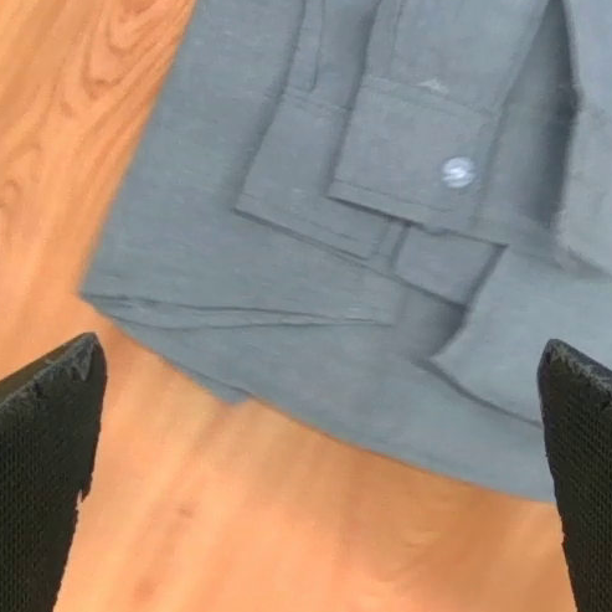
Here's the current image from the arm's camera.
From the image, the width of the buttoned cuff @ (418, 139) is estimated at 6 cm.
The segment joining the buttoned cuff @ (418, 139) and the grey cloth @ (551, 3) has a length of 8 cm.
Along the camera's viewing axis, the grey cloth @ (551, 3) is 31 cm out.
